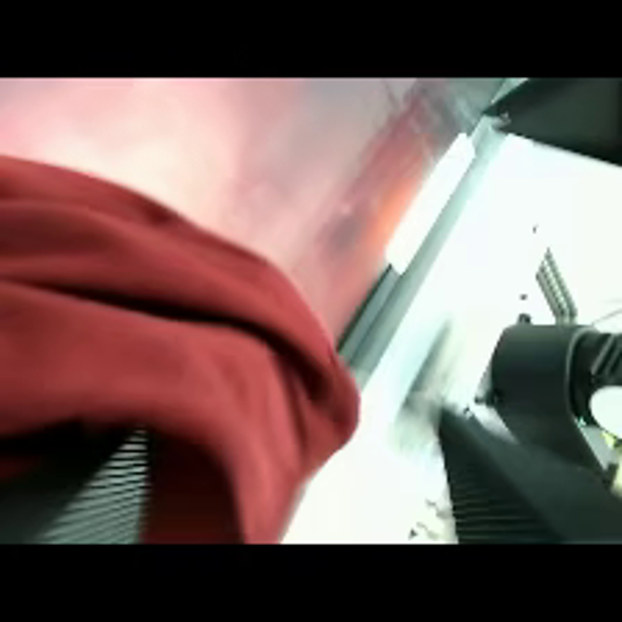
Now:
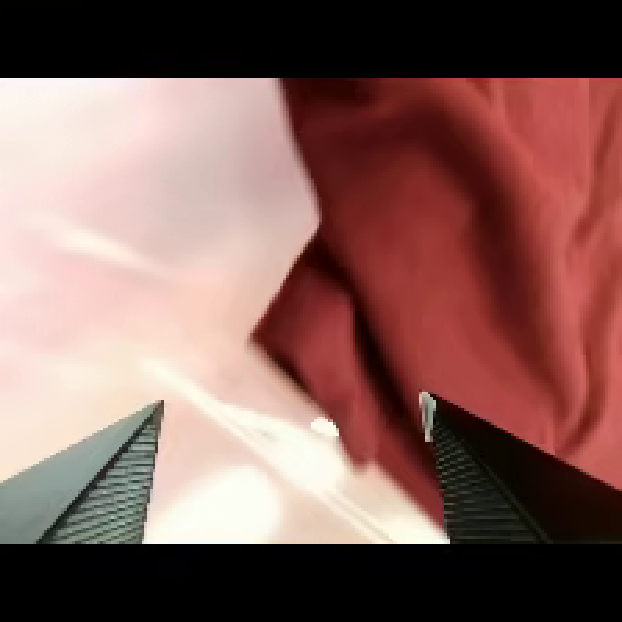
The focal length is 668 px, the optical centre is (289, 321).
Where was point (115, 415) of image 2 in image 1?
out of view
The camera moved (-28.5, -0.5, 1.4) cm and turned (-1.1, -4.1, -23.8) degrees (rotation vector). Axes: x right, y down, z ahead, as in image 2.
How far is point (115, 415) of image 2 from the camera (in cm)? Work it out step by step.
In image 1: out of view, so can't triangulate
Depth by eye ≈ 17.3 cm
